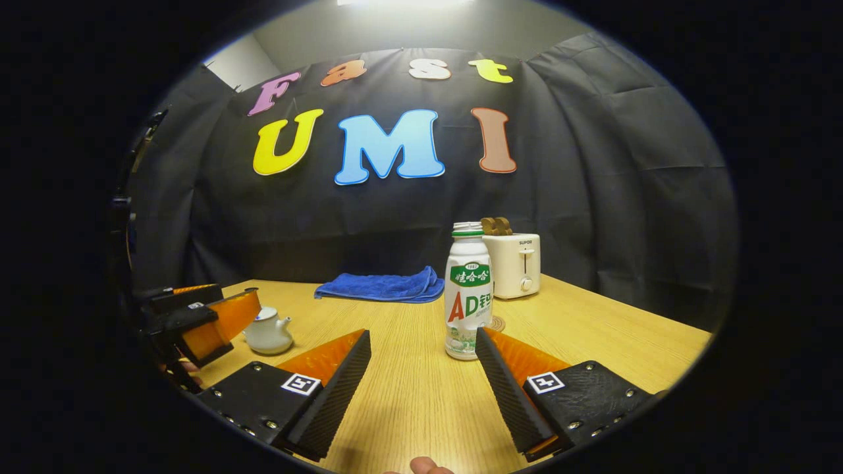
Question: Sweeping the teapot farther from the bottle seen at column 469, row 262: fingers go on which side of the teapot, right or left, in the camera view? Answer in JSON.
Answer: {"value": "right"}

Question: To crop the bottle seen at column 469, row 262 out of the photo while keeping the teapot, which edge should you trim from: bottom or top? Answer in JSON.
Answer: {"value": "top"}

Question: To keep a tool well away from the teapot, on which side of the bottle seen at column 469, row 262 should it wait, left or right in the image? Answer in JSON.
Answer: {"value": "right"}

Question: Taking image rows numbered from the bottom, is the row of the teapot minus the row of the bottle seen at column 469, row 262 negative or positive? Answer in JSON.
Answer: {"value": "negative"}

